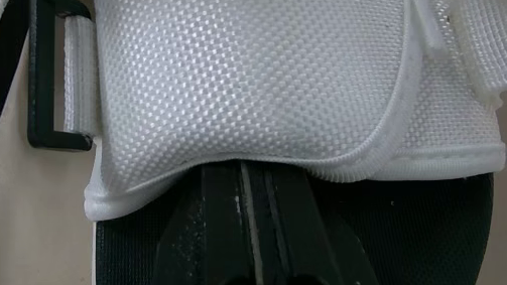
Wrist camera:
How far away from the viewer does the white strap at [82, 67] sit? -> Somewhere near 86 mm.
